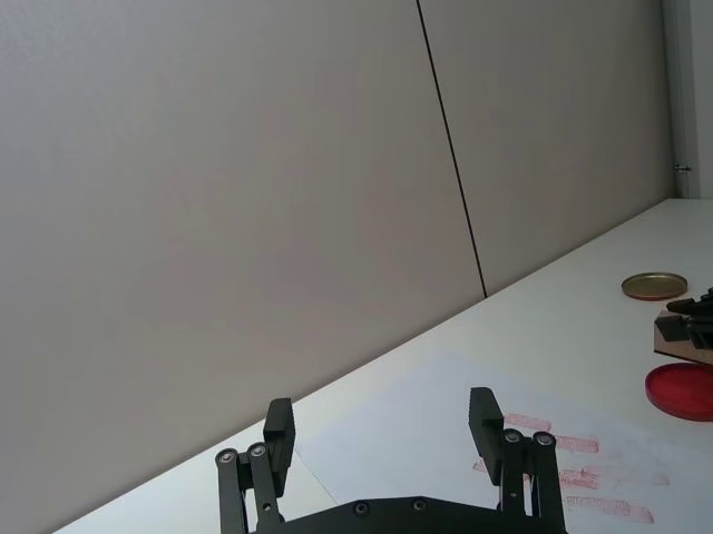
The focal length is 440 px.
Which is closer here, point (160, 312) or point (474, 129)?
point (160, 312)

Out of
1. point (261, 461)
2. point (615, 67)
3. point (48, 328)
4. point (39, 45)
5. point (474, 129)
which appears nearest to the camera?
point (261, 461)

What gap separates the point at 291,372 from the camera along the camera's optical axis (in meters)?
0.505

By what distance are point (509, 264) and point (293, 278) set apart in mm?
322

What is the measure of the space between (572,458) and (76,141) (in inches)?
18.98

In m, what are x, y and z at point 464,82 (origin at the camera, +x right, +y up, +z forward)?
(0.133, 0.224, 0.552)

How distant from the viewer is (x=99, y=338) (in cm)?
41.4

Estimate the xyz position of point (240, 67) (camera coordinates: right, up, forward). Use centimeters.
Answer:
(-11.7, 19.2, 43.2)

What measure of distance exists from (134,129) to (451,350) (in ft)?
1.314

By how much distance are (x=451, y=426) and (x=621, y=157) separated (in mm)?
557

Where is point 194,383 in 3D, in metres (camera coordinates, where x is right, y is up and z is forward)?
(-0.172, -0.129, 0.458)

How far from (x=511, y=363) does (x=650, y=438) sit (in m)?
0.148

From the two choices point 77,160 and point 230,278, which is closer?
point 77,160

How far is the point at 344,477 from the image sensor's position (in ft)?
1.219

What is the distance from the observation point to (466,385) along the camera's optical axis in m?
0.442

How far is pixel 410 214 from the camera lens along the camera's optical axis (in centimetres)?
54.5

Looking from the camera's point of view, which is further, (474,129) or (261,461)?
(474,129)

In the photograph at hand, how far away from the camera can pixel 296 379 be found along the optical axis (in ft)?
1.670

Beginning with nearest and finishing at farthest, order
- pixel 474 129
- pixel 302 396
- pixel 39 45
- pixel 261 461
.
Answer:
pixel 261 461
pixel 39 45
pixel 302 396
pixel 474 129

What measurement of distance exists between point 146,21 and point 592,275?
0.590 m

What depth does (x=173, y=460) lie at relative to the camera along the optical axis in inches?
18.01

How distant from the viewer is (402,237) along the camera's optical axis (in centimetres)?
54.6

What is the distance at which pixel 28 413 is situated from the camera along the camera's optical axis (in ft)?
1.302
